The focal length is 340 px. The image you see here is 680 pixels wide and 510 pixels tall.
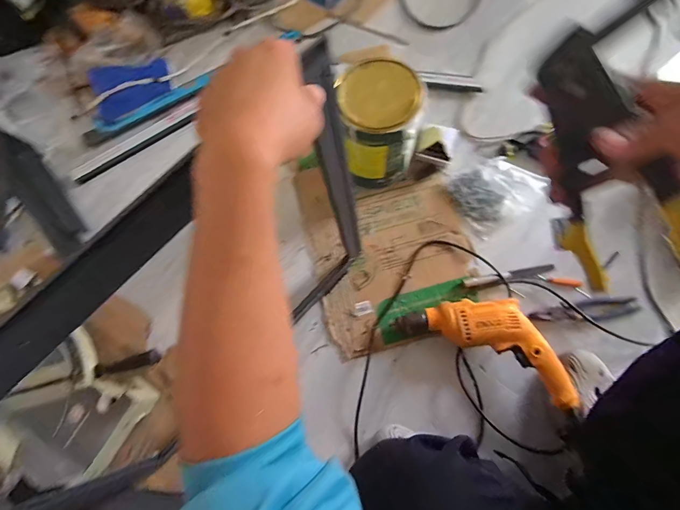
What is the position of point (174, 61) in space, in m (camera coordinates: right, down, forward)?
(-0.444, -0.519, 0.913)

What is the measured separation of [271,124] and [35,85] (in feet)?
3.553

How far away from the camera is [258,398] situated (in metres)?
0.208

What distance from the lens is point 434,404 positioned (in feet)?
2.149

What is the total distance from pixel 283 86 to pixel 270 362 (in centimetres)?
17.7

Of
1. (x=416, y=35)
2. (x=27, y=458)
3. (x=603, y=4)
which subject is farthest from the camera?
(x=603, y=4)

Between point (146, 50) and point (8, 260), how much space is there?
624 millimetres

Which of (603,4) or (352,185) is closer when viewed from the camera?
(352,185)

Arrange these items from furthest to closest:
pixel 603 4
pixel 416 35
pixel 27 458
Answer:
1. pixel 603 4
2. pixel 416 35
3. pixel 27 458

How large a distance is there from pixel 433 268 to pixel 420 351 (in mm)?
172

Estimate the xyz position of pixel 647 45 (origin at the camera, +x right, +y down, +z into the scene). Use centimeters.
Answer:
(85.2, -57.8, 94.3)

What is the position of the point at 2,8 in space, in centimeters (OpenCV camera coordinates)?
(-99.8, -72.9, 100.8)

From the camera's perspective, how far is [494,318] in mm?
618

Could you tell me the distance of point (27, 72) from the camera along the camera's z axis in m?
0.896

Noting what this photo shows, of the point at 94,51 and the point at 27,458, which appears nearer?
the point at 27,458

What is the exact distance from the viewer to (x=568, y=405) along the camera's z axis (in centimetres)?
56.4

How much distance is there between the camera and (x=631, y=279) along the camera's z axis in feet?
2.274

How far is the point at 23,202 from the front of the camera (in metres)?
0.851

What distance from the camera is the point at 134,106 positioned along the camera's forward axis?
35.57 inches

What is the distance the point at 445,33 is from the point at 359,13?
26.8 centimetres

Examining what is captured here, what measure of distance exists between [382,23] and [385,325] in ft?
2.663

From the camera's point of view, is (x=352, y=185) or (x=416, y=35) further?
(x=416, y=35)

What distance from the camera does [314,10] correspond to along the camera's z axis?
0.963 metres
